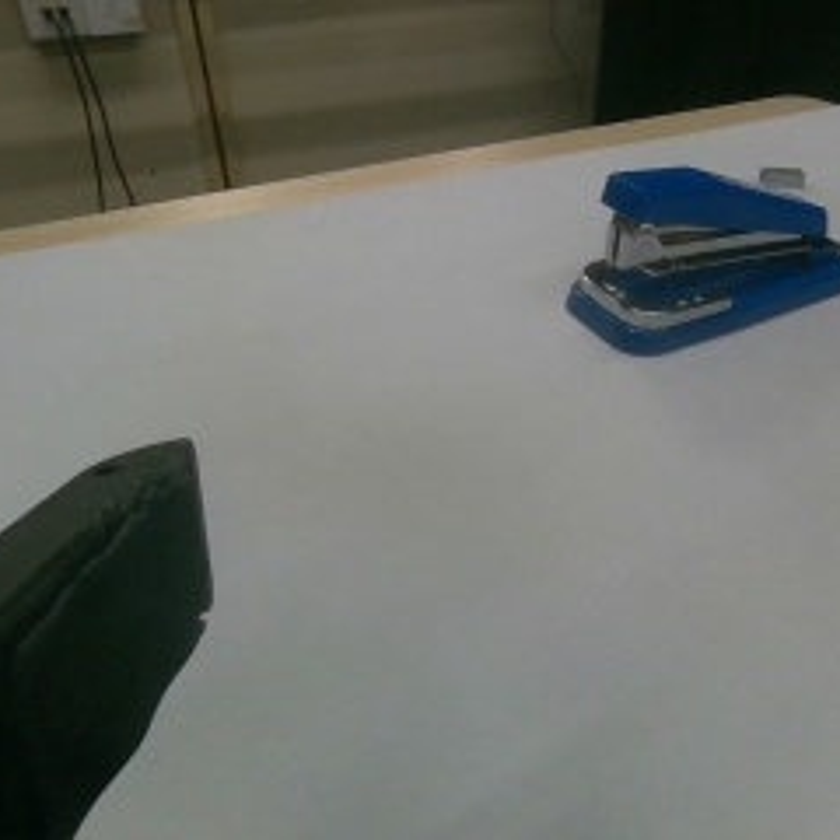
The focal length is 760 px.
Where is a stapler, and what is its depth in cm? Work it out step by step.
Location: (722, 257)
Opposite edges: (575, 285), (814, 205)
Apparent size = sqrt((814 - 575)^2 + (285 - 205)^2) = 252 px
Actual size ≈ 11.0 cm
Depth = focal length * actual size / apparent size = 760 * 11.0 / 252 = 33.2 cm
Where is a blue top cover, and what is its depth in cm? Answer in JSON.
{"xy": [663, 197], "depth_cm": 28.4}
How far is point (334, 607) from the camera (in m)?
0.20
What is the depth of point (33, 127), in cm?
120.7
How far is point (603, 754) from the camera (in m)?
0.17
